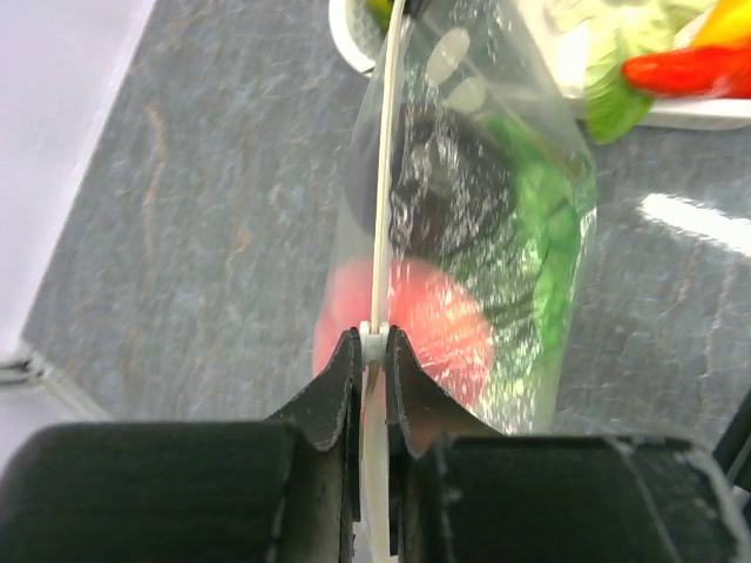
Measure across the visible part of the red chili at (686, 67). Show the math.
Real span ≈ 2.3 cm
Edges: (686, 48), (686, 95)
Span in pixels = 95 - 48 = 47 px
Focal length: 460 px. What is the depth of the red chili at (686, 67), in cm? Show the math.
Depth = focal length × real span / span in pixels = 460 × 2.3 / 47 = 22.5 cm
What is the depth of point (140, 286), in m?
0.523
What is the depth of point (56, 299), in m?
0.575
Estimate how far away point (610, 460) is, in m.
0.032
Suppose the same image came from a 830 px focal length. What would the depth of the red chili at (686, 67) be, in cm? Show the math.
Depth = focal length × real span / span in pixels = 830 × 2.3 / 47 = 40.6 cm
